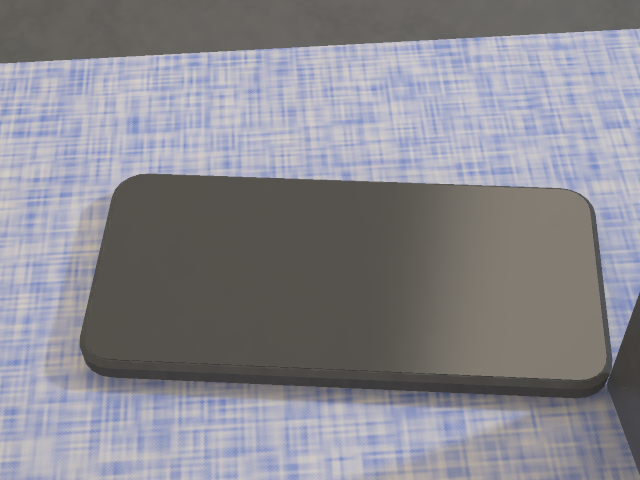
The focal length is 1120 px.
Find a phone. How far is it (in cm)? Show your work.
Location: (350, 286)
Endpoints: (95, 272), (604, 294)
Apparent size = sqrt((604 - 95)**2 + (294 - 272)**2) = 509 px
Physical size ~ 15.3 cm
Depth = focal length * physical size / apparent size = 1120 * 15.3 / 509 = 33.7 cm
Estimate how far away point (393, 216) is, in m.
0.352
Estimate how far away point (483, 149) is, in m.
0.380
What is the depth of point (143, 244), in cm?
34.7
